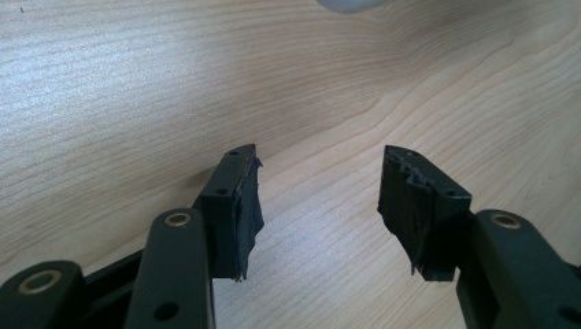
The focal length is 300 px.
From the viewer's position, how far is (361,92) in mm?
153

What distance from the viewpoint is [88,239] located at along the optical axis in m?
0.097

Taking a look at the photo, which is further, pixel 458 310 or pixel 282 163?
pixel 458 310

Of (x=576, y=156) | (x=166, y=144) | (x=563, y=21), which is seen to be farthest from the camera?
(x=576, y=156)

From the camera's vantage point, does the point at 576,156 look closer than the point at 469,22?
No

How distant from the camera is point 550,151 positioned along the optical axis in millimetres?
271

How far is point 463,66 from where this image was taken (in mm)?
198

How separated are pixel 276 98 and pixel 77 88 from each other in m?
0.071

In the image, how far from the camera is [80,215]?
96mm

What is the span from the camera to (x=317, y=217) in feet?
0.469

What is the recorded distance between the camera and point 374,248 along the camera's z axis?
163 mm

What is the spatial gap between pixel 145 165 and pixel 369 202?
110 millimetres

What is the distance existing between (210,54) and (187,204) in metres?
0.059

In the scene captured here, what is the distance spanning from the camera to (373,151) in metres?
0.160

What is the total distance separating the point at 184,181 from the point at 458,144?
176 millimetres

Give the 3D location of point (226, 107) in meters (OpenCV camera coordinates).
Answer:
(-0.025, -0.023, 0.119)

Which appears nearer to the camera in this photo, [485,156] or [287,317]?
[287,317]

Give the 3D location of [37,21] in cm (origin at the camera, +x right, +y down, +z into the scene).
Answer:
(-7.6, -4.3, 8.8)

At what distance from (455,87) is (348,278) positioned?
14.1 cm

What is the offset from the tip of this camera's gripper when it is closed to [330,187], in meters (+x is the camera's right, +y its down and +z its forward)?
(0.010, 0.009, 0.035)

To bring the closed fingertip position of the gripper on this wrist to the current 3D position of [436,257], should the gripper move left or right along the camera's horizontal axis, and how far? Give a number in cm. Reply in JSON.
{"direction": "right", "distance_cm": 2.8}

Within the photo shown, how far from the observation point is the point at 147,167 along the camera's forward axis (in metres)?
0.105

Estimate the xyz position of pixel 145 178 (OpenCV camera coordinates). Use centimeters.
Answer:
(-5.1, 0.5, 10.5)

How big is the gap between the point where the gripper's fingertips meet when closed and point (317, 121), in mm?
37

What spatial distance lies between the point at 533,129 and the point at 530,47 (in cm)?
6.8

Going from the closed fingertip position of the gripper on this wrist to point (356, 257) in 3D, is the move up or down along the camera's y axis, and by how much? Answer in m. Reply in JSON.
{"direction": "down", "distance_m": 0.047}

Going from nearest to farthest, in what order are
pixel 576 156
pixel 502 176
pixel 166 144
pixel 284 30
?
pixel 166 144 → pixel 284 30 → pixel 502 176 → pixel 576 156
